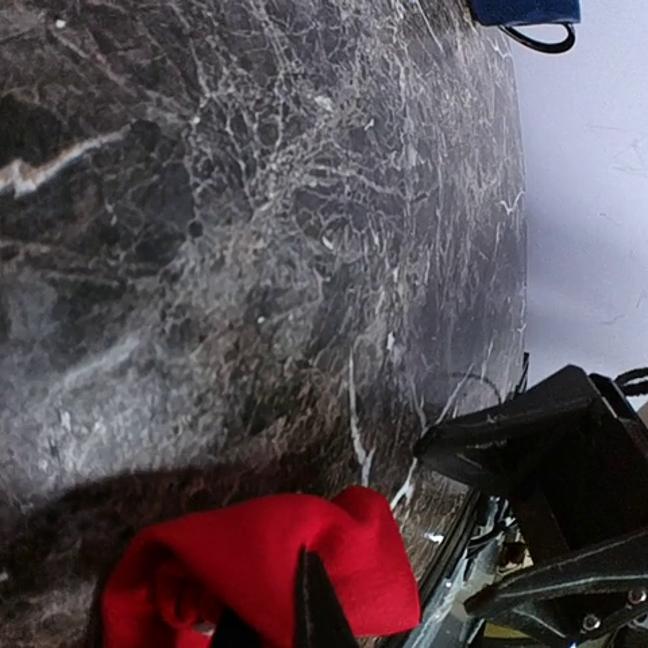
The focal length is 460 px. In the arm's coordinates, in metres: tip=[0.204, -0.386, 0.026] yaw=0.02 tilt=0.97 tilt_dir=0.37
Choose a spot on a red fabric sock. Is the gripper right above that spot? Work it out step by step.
Red fabric sock: at (193, 566)
Spot straight below the gripper: (223, 542)
Offset right in the image: about -0.023 m
Offset up in the image: about 0.013 m (measured parallel to the ground, though from here the point appears below the landing spot)
Image right, in the arm's axes = (cos(yaw), sin(yaw)) = (cos(0.02), sin(0.02)) = (1.000, 0.020)
Image up, in the arm's axes = (-sin(yaw), cos(yaw)) = (-0.020, 1.000)
Move = offset right * image right + offset up * image up = -0.023 * (1.000, 0.020) + 0.013 * (-0.020, 1.000) = (-0.023, 0.013) m
Target = tip + move = (0.204, -0.386) + (-0.023, 0.013) = (0.181, -0.373) m
Length of the move = sqrt((-0.023)^2 + 0.013^2) = 0.026 m
Lined up (within 0.02 m)? 0.026 >= 0.02, so no
